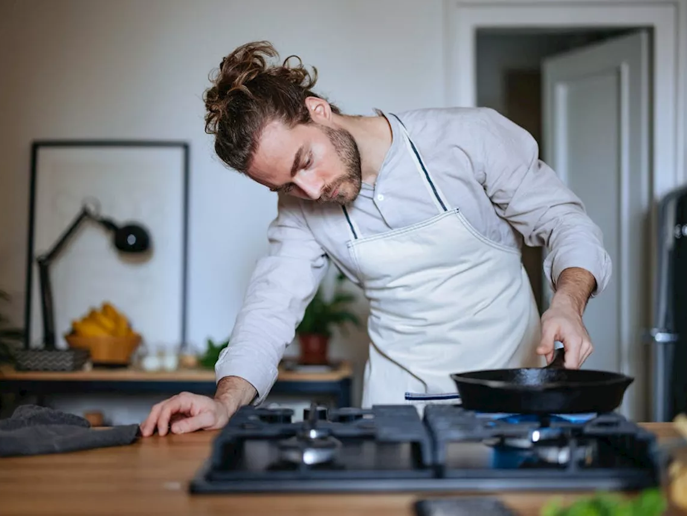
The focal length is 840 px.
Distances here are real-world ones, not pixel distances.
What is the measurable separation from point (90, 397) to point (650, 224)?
102 inches

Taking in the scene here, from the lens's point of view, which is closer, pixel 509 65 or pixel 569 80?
pixel 569 80

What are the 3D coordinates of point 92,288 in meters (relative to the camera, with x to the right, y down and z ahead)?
(-1.09, 0.13, 3.65)

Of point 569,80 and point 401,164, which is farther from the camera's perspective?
point 569,80

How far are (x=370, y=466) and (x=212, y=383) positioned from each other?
217 cm

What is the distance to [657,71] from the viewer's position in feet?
11.9

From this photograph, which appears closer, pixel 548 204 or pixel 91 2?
pixel 548 204

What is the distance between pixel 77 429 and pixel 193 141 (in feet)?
8.32

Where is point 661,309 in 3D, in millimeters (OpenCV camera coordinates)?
(1235, 199, 3238)

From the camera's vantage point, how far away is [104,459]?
1.19 metres

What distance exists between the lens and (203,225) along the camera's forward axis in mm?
3699

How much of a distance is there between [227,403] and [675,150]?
2760mm

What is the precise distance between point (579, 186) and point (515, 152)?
2.31 metres

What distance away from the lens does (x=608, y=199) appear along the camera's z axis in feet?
12.6

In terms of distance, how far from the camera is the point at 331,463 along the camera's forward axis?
1057 millimetres

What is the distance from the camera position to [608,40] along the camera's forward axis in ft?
12.7

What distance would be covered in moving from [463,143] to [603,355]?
2.38m

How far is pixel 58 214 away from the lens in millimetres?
3654

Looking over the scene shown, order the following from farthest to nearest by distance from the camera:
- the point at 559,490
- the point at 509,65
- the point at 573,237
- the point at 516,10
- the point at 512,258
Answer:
the point at 509,65
the point at 516,10
the point at 512,258
the point at 573,237
the point at 559,490

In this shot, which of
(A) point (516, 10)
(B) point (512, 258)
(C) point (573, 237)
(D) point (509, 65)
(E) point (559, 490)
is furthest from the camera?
(D) point (509, 65)

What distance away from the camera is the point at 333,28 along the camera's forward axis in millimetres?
3682

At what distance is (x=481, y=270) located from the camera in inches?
73.9

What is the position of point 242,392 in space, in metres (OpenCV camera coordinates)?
(-0.19, 0.25, 1.58)
